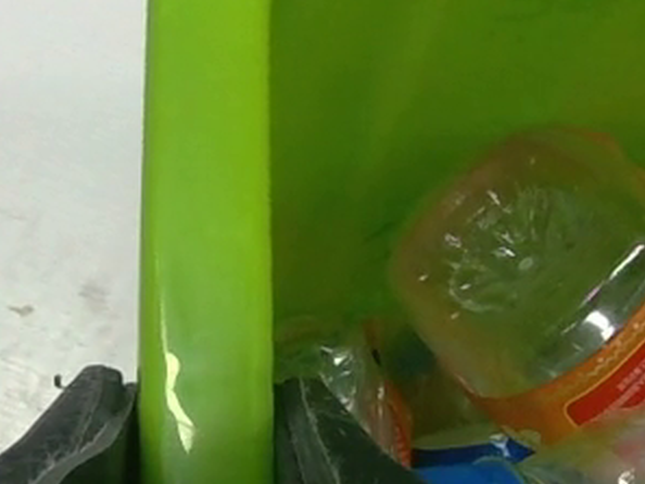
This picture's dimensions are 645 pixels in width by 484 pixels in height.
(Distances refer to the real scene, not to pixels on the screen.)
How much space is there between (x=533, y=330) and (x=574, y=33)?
0.243 ft

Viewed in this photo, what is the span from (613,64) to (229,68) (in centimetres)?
13.7

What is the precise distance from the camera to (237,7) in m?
0.150

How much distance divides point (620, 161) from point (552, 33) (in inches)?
1.78

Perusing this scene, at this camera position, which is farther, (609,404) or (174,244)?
(609,404)

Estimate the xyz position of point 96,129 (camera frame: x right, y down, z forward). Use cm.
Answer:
(-12.9, -6.4, 52.8)

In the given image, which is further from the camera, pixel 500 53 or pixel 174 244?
pixel 500 53

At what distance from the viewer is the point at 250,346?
0.131m

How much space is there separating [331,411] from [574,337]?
5.39 inches

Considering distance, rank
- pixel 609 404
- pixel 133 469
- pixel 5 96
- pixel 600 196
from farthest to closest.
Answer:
pixel 5 96
pixel 600 196
pixel 609 404
pixel 133 469

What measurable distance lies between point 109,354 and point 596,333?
1.031 feet

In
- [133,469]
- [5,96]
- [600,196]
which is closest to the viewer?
[133,469]

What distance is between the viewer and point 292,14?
203mm

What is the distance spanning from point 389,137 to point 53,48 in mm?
337

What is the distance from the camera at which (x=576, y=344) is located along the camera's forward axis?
9.46 inches

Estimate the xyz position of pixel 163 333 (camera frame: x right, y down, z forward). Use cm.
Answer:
(-2.2, 1.3, 13.0)

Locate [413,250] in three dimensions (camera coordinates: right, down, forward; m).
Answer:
(0.025, 0.003, 0.271)

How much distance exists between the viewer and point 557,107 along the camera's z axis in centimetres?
26.2

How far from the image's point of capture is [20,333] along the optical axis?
48.9 centimetres

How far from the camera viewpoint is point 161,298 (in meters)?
0.132

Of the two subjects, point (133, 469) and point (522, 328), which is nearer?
point (133, 469)

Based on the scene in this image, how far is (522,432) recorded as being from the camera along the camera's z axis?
0.245 m

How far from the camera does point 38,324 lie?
492mm
